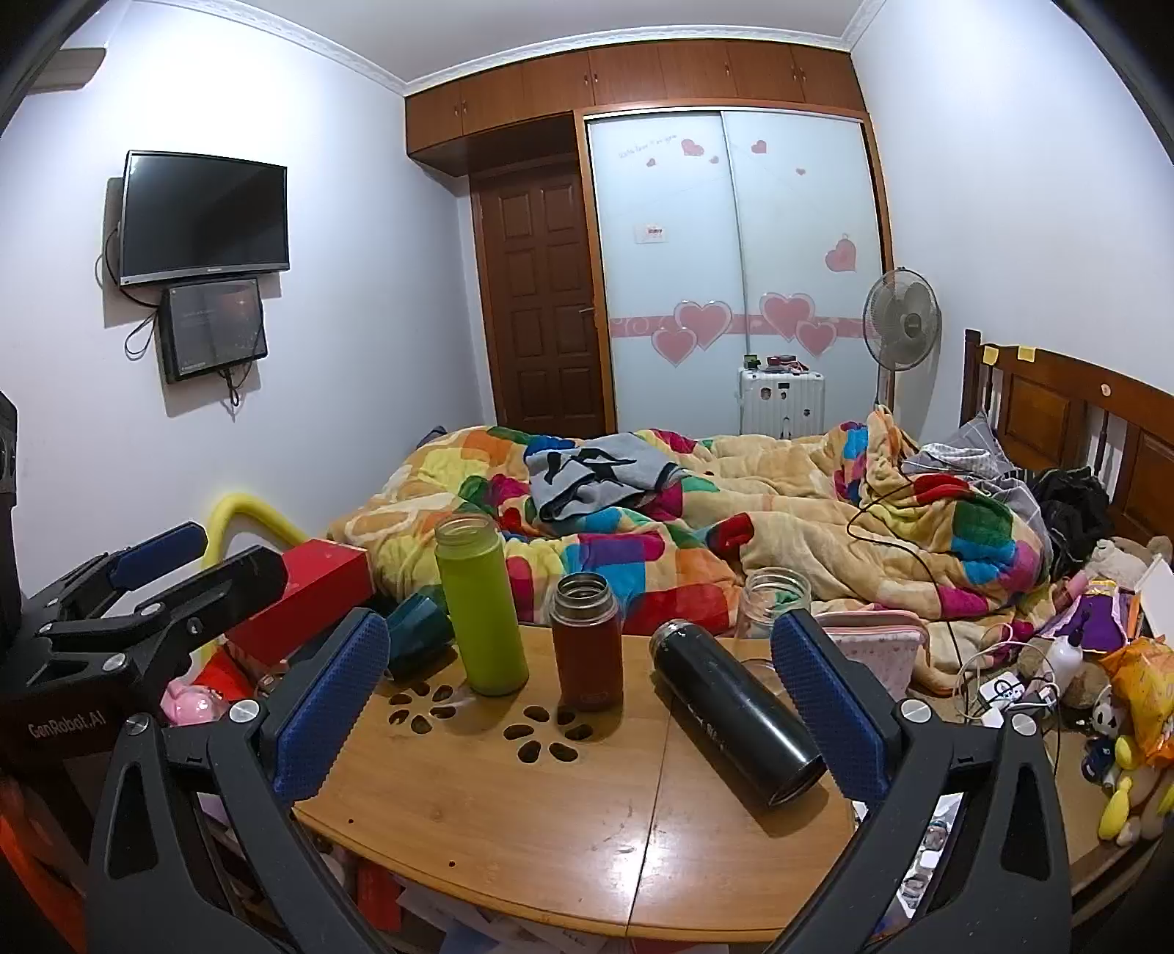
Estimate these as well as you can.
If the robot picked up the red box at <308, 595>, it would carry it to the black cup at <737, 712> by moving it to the right in the frame.
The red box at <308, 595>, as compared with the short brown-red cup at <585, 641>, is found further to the left in the image.
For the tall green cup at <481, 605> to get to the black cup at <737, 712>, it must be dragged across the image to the right.
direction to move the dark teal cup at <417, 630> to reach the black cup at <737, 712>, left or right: right
